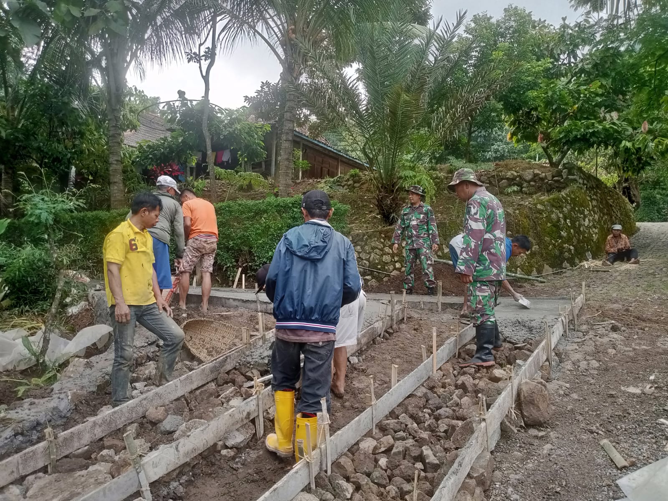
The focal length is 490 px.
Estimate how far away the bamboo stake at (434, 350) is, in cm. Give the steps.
Endpoints: (434, 326), (434, 374)
Physical size ≈ 39.6 cm
Apparent size = 374 - 326 = 48 px
Distance from the camera = focal length * physical size / apparent size = 490 * 39.6 / 48 = 404.2 cm
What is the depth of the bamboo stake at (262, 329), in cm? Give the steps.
Endpoints: (260, 312), (262, 343)
Physical size ≈ 31.1 cm
Apparent size = sqrt((262 - 260)^2 + (343 - 312)^2) = 31 px
Distance from the camera = focal length * physical size / apparent size = 490 * 31.1 / 31 = 491.6 cm
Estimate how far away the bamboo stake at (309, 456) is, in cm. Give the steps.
Endpoints: (306, 422), (312, 491)
Physical size ≈ 36.8 cm
Apparent size = sqrt((312 - 306)^2 + (491 - 422)^2) = 69 px
Distance from the camera = focal length * physical size / apparent size = 490 * 36.8 / 69 = 261.3 cm
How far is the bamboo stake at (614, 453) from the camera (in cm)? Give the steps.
Endpoints: (601, 440), (625, 467)
Physical size ≈ 21.7 cm
Apparent size = sqrt((625 - 601)^2 + (467 - 440)^2) = 36 px
Distance from the camera = focal length * physical size / apparent size = 490 * 21.7 / 36 = 295.4 cm
